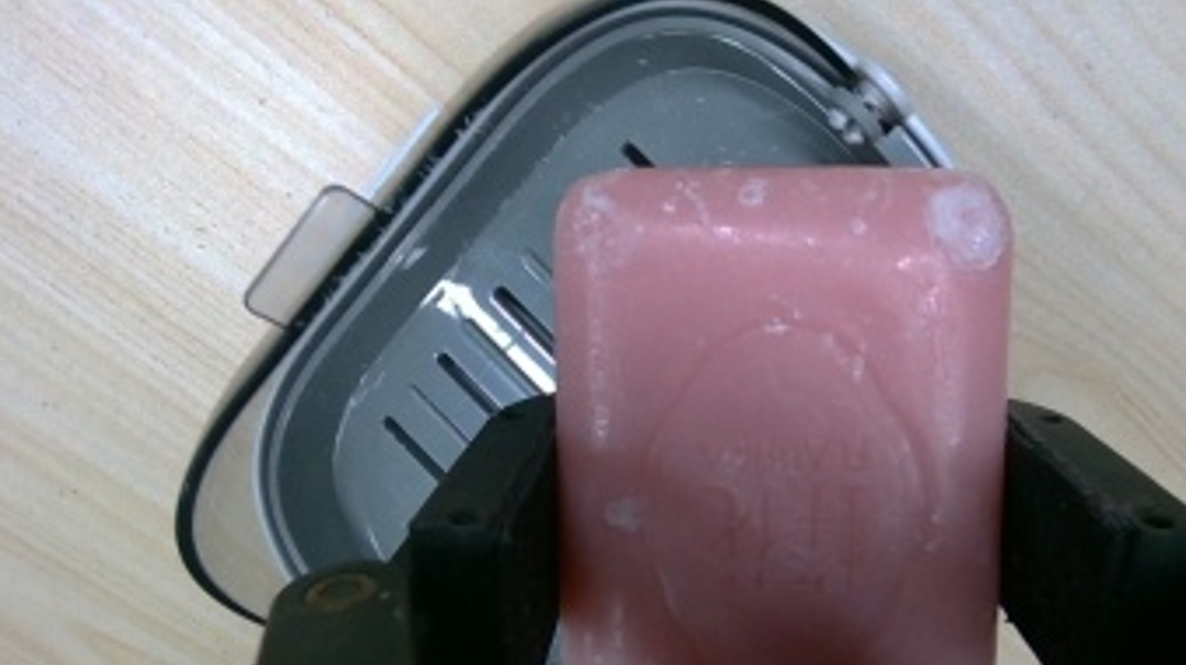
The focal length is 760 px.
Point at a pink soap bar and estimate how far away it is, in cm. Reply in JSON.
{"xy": [785, 295], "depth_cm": 7.9}
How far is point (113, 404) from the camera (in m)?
0.170
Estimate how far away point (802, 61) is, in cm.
14.6
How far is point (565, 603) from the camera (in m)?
0.089
